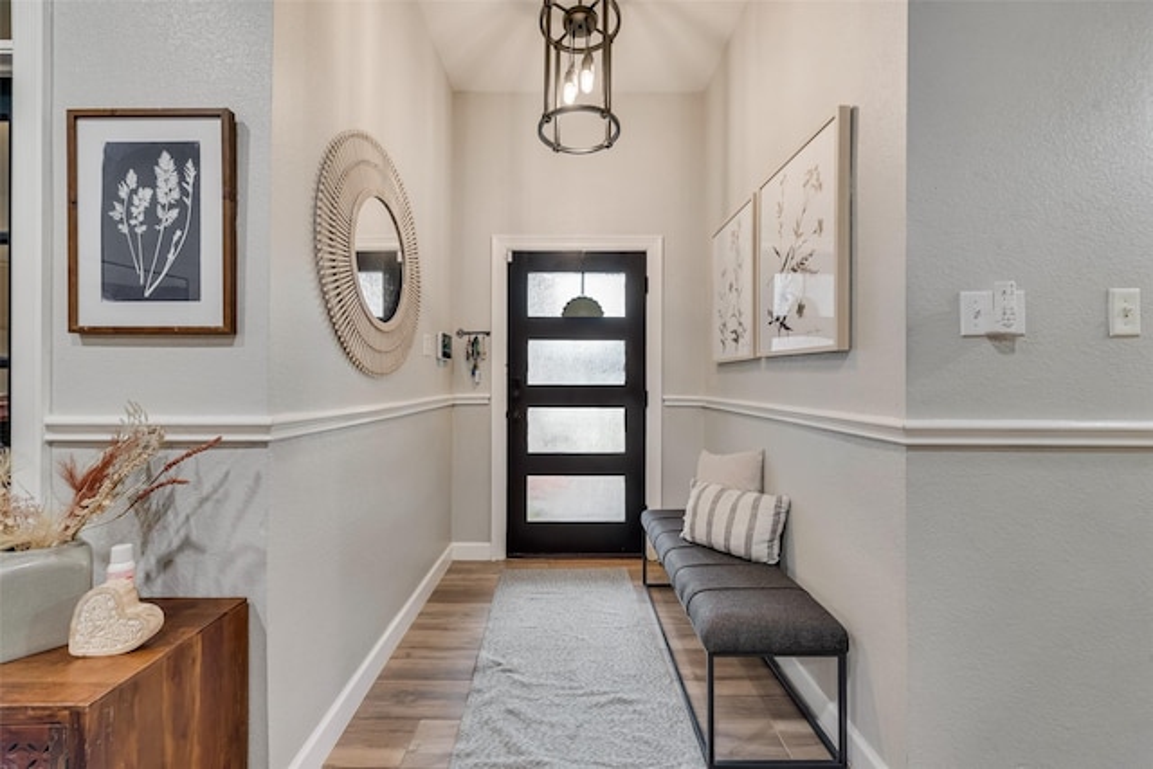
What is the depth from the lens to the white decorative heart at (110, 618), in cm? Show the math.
Edge pixels: (70, 621), (165, 621)
True size parallel to the image plane: about 19.3 cm
Apparent size = 165 - 70 = 95 px
Focal length: about 570 px
Depth = focal length * true size / apparent size = 570 * 19.3 / 95 = 115.8 cm
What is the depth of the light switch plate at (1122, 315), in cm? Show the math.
Edge pixels: (1124, 287), (1124, 337)
True size parallel to the image plane: about 12.8 cm
Apparent size = 337 - 287 = 50 px
Depth = focal length * true size / apparent size = 570 * 12.8 / 50 = 145.9 cm
